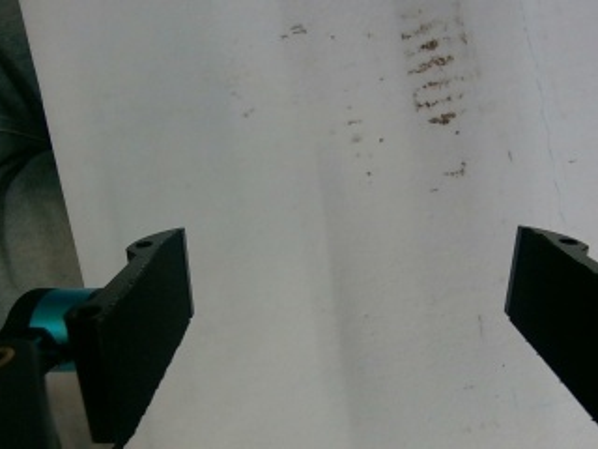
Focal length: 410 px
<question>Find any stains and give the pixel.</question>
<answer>[428, 64]</answer>
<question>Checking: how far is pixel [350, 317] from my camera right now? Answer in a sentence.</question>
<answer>Relative to the camera, pixel [350, 317] sits at a depth of 0.26 metres.</answer>
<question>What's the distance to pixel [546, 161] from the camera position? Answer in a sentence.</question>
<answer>From where the picture was taken, pixel [546, 161] is about 0.25 metres away.</answer>
